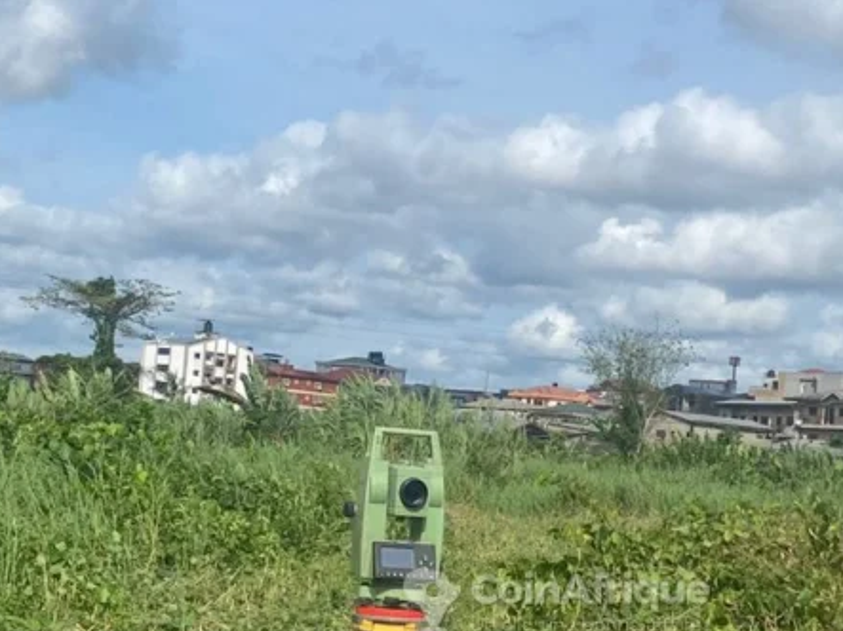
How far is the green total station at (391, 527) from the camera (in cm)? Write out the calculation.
Edge pixels: (401, 427), (392, 601)
Actual size ≈ 35.5 cm
Size in the image = √((401 - 392)² + (601 - 427)²) = 174 px
Focal length ≈ 1150 px
Distance from the camera = focal length · actual size / size in the image = 1150 · 35.5 / 174 = 234.6 cm
